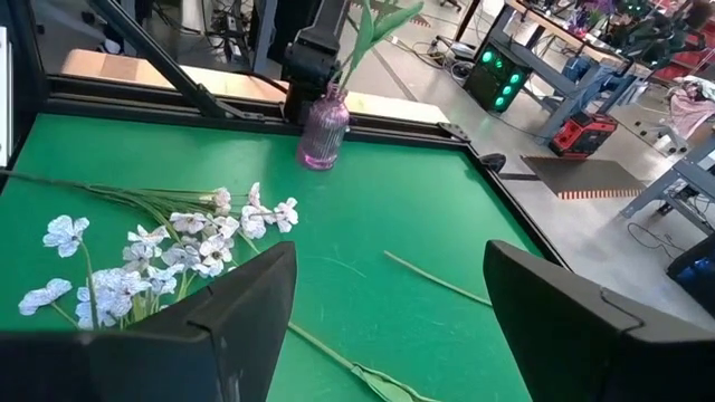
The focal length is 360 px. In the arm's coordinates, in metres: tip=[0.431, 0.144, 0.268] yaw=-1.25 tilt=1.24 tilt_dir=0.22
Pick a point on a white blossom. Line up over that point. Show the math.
White blossom: at (63, 238)
Where the gripper would land: below the image
Gap right in the image ≈ -0.208 m
Gap up in the image ≈ 0.135 m
Image right, in the arm's axes = (cos(yaw), sin(yaw)) = (cos(-1.25), sin(-1.25)) = (0.315, -0.949)
Image up, in the arm's axes = (-sin(yaw), cos(yaw)) = (0.949, 0.315)
Move = gap right * image right + gap up * image up = -0.208 * (0.315, -0.949) + 0.135 * (0.949, 0.315) = (0.063, 0.240) m
Goal = tip + move = (0.431, 0.144) + (0.063, 0.240) = (0.494, 0.384) m
Length of the move = sqrt(0.063^2 + 0.240^2) = 0.248 m
Lined up to begin with (within 0.02 m)? 0.248 >= 0.02, so no
